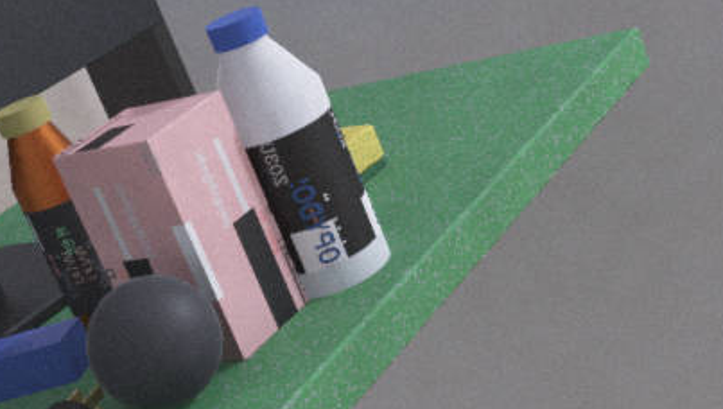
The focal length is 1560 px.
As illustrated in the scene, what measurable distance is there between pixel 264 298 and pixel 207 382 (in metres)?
0.065

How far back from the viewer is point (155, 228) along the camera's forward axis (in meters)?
0.765

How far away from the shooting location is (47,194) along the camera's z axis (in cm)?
86.2

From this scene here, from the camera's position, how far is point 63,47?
1078 mm

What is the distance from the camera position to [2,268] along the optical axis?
1062 mm

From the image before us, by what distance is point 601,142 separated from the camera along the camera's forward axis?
4.221ft

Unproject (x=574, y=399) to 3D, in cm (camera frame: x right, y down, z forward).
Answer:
(19.6, 17.9, 142.7)

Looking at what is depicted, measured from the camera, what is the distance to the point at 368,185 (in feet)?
3.160

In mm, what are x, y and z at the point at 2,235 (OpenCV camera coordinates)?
(-271, 24, 1183)

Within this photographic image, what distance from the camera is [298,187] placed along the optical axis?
797 mm

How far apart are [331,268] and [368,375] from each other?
0.072 meters

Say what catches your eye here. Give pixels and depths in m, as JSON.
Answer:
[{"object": "bottle", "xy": [296, 156], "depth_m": 0.793}, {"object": "block", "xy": [24, 363], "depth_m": 0.840}]

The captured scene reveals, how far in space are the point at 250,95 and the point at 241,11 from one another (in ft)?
0.160

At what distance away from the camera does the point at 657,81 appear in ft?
4.054
